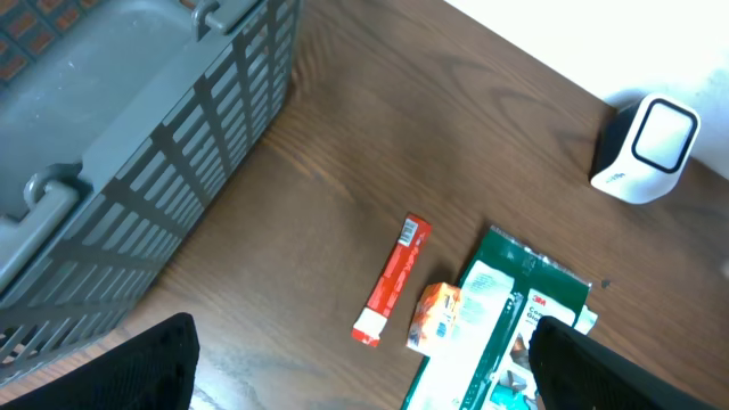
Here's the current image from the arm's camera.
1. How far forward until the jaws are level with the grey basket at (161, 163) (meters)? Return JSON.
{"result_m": 0.143}
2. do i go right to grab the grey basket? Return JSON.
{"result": false}
